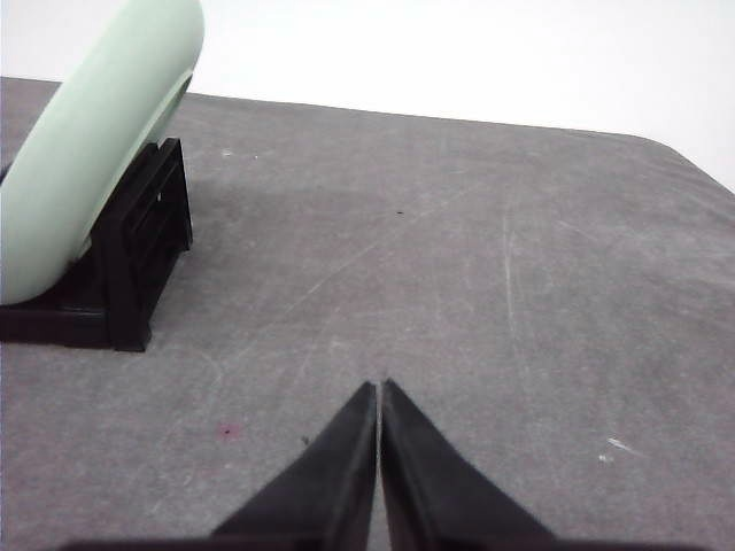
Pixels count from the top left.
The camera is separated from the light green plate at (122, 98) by 8 in.
